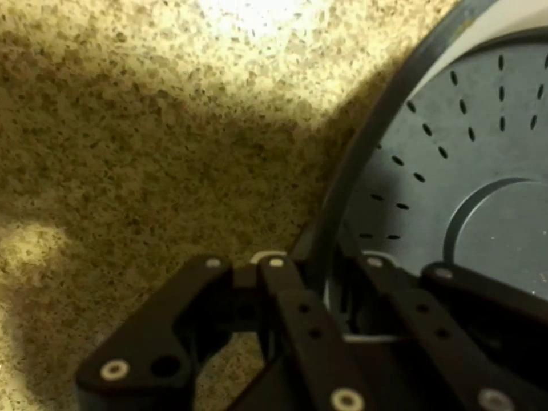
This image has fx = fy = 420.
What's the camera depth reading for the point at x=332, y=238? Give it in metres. The point at x=332, y=238 appears at a camera distance of 0.140 metres.
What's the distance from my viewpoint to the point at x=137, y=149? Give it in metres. Relative to the camera, the point at x=137, y=149 sits at a depth of 0.213 metres.
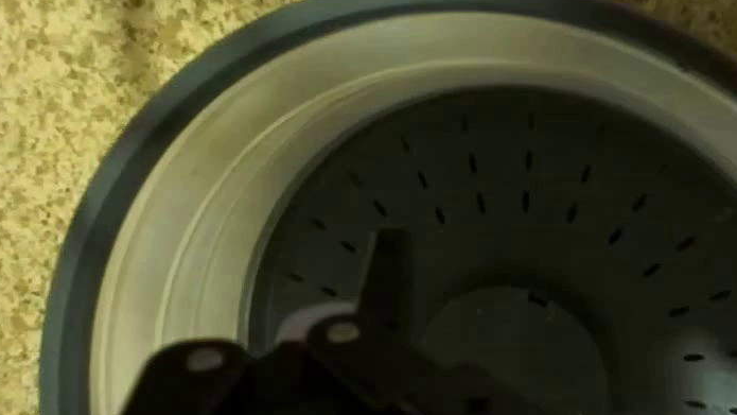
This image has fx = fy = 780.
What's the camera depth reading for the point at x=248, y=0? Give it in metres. The point at x=248, y=0 appears at a camera distance of 0.308 metres.
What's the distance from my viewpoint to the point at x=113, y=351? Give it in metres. Relative to the camera, the point at x=113, y=351 sits at a depth of 0.255 metres.
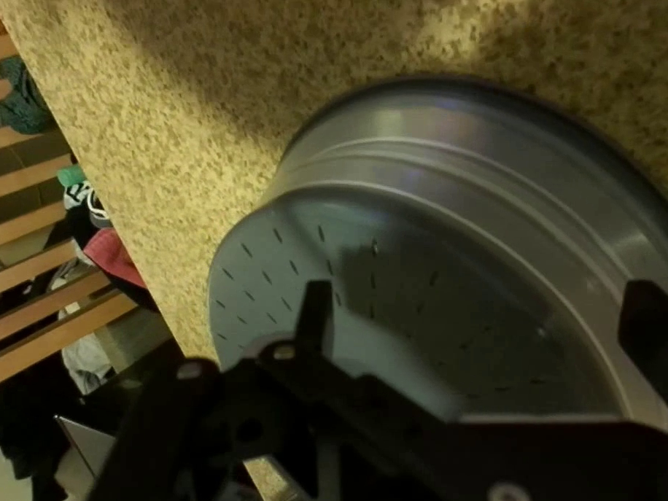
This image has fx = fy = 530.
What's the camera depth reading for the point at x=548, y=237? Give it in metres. The point at x=548, y=237 appears at a camera distance of 0.177 metres.
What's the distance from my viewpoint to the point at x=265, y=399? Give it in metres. Relative to the camera, the point at x=265, y=399 sits at a depth of 0.114 metres.
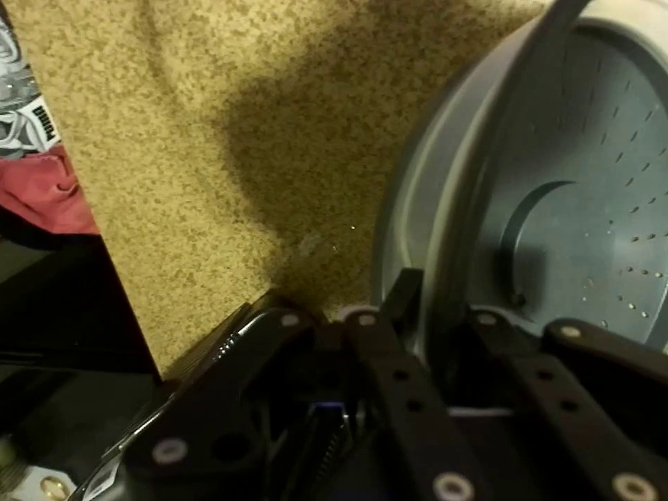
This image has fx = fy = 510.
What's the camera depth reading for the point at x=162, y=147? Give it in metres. The point at x=162, y=147 appears at a camera distance of 0.534 metres.
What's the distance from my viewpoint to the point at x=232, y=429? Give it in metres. Relative to the camera, the point at x=232, y=429 sits at a depth of 0.090 metres.
